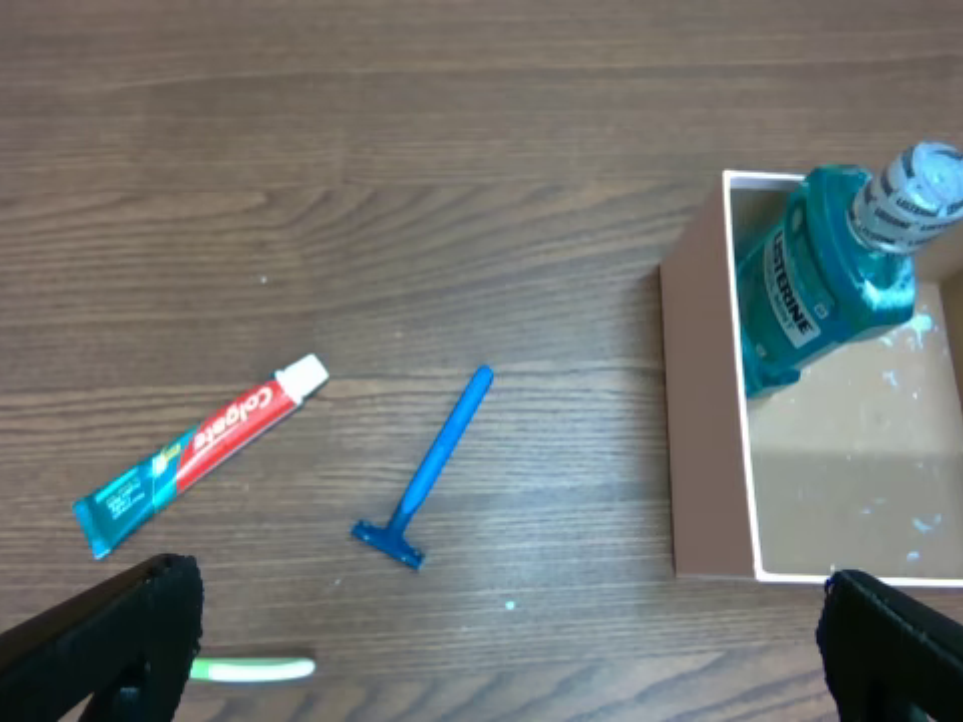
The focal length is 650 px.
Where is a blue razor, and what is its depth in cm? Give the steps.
Position in the image: (388, 540)
Endpoints: (385, 549), (473, 374)
Size in the image = √((473 − 385)² + (549 − 374)²) = 196 px
Real size ≈ 10.5 cm
Distance from the camera = focal length × real size / size in the image = 650 × 10.5 / 196 = 34.8 cm
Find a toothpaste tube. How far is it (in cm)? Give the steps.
Position in the image: (137, 494)
Endpoints: (86, 532), (314, 357)
Size in the image = √((314 − 86)² + (532 − 357)²) = 287 px
Real size ≈ 14.5 cm
Distance from the camera = focal length × real size / size in the image = 650 × 14.5 / 287 = 32.8 cm
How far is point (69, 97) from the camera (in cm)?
41.5
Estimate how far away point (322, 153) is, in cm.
41.5
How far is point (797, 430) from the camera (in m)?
0.381
